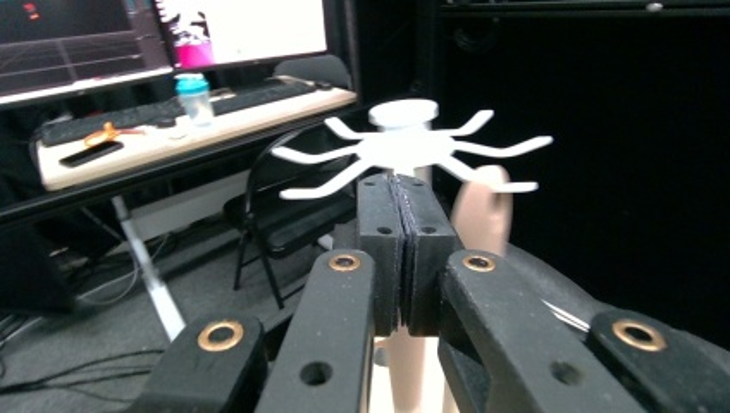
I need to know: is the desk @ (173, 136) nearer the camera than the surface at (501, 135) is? Yep
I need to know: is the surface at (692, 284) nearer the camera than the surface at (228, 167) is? Yep
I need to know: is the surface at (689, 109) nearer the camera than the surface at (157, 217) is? Yep
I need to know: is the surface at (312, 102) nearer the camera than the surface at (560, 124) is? Nope
